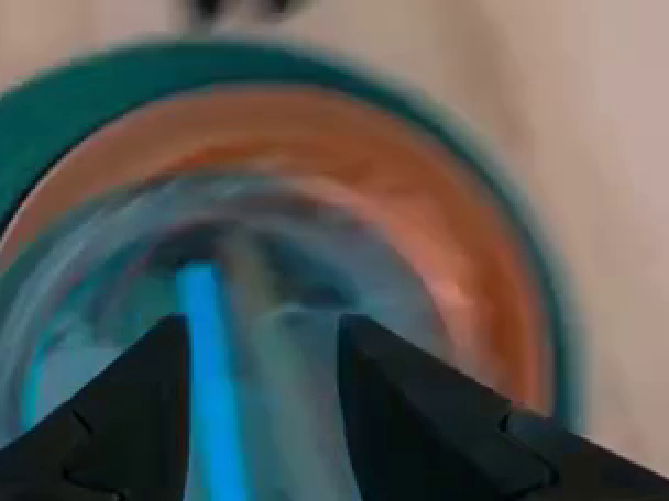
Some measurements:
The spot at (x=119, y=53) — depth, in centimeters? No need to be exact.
28 cm.

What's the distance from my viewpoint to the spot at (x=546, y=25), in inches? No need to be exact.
14 in.

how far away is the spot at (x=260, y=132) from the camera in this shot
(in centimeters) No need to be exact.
27 cm.

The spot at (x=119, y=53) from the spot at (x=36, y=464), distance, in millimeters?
251 mm.

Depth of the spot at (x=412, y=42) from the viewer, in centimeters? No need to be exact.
35 cm.

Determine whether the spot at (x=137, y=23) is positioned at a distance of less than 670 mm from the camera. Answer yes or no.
Yes.

